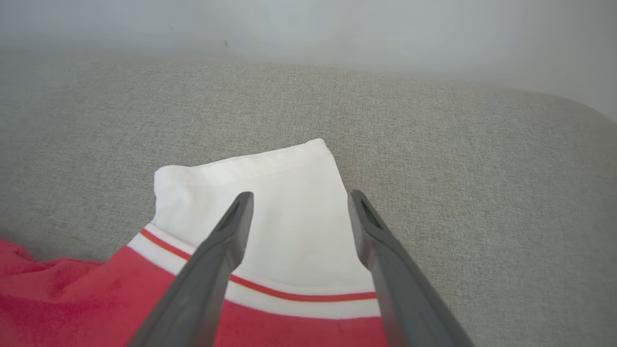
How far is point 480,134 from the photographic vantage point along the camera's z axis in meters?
0.21

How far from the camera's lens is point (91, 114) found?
0.22 meters

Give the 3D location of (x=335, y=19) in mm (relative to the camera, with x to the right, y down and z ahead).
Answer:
(39, -247, 336)

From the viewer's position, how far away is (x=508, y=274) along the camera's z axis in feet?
0.51

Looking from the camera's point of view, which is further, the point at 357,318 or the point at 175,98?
the point at 175,98

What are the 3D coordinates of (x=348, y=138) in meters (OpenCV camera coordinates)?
(0.034, -0.045, 0.204)

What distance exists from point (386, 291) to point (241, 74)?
0.25 metres

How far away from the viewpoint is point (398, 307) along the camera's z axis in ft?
0.21

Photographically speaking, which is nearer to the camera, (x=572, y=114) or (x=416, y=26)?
(x=572, y=114)

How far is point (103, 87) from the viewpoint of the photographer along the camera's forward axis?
237mm

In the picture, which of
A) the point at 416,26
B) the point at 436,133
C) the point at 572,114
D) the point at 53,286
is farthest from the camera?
the point at 416,26

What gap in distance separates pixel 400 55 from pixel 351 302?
381 millimetres

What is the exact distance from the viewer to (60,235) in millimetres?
166

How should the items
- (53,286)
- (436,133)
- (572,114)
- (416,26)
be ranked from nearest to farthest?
1. (53,286)
2. (436,133)
3. (572,114)
4. (416,26)

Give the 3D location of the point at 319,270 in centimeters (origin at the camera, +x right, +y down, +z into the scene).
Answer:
(0.7, 5.2, 15.5)

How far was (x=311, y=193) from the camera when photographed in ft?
0.58

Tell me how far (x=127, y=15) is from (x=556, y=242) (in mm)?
610

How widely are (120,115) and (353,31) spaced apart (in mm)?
322

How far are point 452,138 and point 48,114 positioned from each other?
382 mm

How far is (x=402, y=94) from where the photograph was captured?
234 millimetres

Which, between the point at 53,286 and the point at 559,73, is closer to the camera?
the point at 53,286

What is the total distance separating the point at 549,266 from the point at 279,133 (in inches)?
8.93

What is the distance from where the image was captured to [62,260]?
0.472ft
